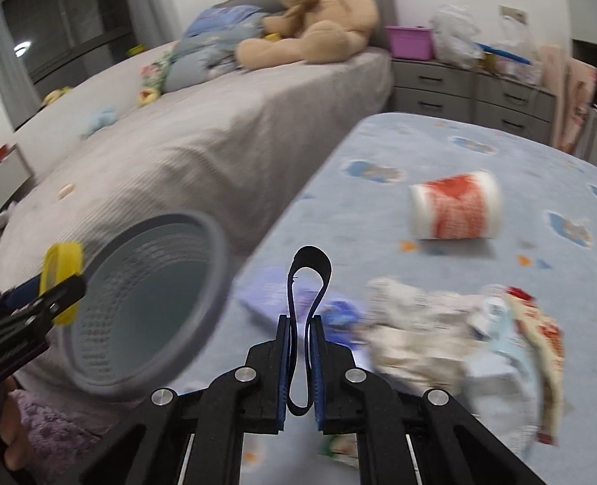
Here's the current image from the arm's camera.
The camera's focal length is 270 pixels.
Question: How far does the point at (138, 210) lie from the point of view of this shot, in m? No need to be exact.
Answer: Approx. 0.40 m

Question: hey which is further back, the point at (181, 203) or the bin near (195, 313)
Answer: The point at (181, 203)

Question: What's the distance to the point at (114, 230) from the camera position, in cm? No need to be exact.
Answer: Approx. 37 cm

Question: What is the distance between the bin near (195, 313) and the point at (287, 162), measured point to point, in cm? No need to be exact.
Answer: Approx. 57 cm

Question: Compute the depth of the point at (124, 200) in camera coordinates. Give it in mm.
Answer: Approx. 382 mm

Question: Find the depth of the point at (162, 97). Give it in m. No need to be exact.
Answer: Approx. 1.26 m

